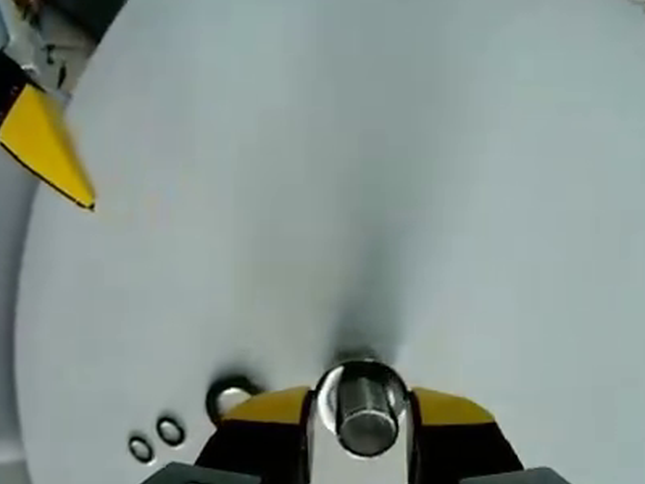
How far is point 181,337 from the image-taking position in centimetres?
15.7

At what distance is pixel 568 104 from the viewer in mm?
161

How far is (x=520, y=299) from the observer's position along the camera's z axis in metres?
0.150

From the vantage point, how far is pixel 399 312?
153 millimetres

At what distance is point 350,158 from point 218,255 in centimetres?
8.0

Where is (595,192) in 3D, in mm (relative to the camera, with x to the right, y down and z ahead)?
(160, -30, 154)

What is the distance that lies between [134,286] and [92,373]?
0.211 ft

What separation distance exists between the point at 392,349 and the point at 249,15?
0.695 ft

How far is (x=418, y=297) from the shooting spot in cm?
15.3

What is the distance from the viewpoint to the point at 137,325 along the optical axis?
0.160 meters

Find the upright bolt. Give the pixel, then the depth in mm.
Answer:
(366,418), 91 mm

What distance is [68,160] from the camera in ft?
0.302

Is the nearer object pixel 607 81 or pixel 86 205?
pixel 86 205

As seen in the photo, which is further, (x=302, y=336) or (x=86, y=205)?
(x=302, y=336)

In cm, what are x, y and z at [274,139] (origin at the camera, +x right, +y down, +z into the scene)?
(-2.4, -5.2, 16.7)

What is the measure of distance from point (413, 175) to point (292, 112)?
0.070 meters

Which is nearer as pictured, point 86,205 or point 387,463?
point 86,205

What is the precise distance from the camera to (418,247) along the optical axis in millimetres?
156
